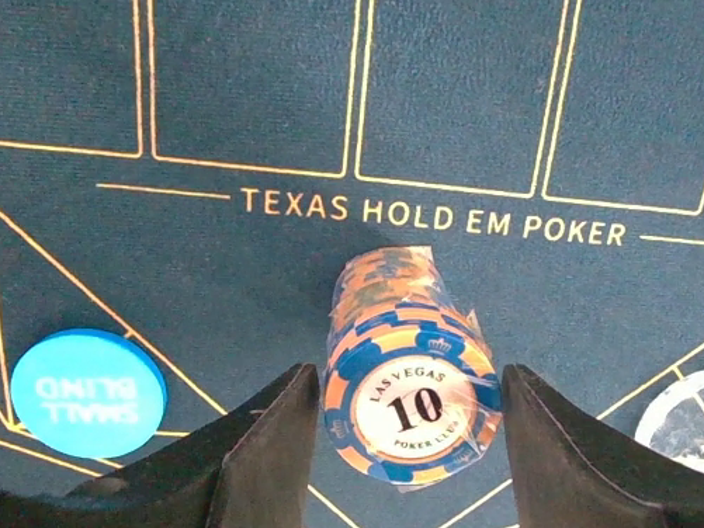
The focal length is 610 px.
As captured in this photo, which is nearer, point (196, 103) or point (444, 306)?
point (444, 306)

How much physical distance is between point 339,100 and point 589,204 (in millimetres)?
91

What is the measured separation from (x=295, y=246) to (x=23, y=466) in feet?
0.440

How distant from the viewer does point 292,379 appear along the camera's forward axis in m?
0.127

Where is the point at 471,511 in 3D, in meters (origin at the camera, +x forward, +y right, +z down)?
(0.245, 0.050, 0.104)

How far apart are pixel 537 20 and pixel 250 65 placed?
88 millimetres

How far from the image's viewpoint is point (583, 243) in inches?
8.13

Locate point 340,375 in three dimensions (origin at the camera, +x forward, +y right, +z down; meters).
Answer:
(0.132, -0.002, 0.024)

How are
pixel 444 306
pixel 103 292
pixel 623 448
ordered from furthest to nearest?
1. pixel 103 292
2. pixel 444 306
3. pixel 623 448

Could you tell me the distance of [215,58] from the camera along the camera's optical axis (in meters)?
0.188

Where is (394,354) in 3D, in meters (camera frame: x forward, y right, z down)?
(0.130, 0.009, 0.020)

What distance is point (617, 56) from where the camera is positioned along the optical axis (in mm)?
187

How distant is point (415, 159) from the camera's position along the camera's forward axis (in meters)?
0.197

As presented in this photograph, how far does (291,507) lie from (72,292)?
0.439 feet

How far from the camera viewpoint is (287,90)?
7.51 inches

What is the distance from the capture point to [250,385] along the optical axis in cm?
22.4

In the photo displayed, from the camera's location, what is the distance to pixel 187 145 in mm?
196

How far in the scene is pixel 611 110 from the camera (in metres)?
0.192

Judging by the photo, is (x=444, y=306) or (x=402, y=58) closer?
(x=444, y=306)

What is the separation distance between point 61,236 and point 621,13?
19.1cm

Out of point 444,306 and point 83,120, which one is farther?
point 83,120

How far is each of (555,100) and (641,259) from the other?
67mm

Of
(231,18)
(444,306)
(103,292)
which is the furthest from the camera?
(103,292)
